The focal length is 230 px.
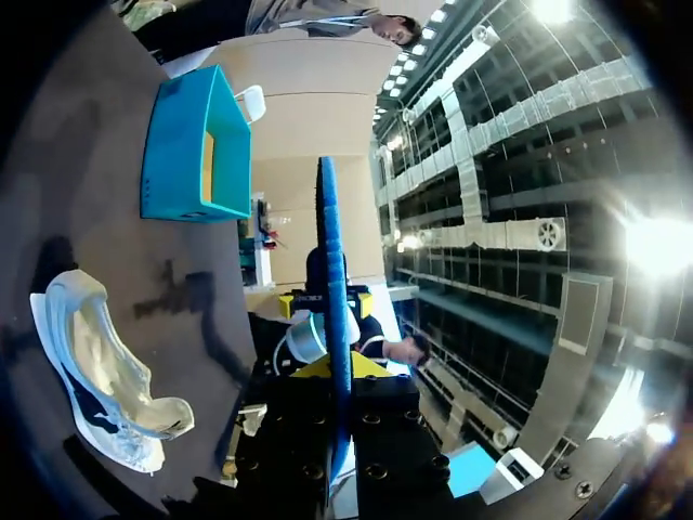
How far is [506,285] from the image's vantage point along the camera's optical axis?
3924mm

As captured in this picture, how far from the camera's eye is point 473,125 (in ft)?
12.271

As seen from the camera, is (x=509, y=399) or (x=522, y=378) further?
(x=509, y=399)

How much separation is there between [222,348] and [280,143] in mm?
2398

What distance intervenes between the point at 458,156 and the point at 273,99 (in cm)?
417.2

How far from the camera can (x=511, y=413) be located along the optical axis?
128.10 inches

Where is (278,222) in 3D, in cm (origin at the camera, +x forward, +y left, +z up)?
(218.0, 64.5, 42.4)

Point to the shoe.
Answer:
(103, 367)

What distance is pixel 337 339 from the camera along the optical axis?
0.217 ft

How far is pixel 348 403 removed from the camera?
7.2 centimetres

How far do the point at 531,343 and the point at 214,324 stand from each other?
4.406 m

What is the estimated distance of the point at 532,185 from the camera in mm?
2967

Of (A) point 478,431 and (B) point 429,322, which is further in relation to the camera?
(B) point 429,322

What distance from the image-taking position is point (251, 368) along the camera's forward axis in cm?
91.2

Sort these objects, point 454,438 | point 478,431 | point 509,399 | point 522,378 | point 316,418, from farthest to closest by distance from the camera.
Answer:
1. point 454,438
2. point 478,431
3. point 509,399
4. point 522,378
5. point 316,418

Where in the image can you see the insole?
(330, 283)

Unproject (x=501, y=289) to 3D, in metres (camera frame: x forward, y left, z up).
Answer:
(4.032, -3.366, -0.517)

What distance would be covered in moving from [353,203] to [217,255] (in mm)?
2026

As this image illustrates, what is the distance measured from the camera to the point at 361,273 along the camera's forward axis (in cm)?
246.0
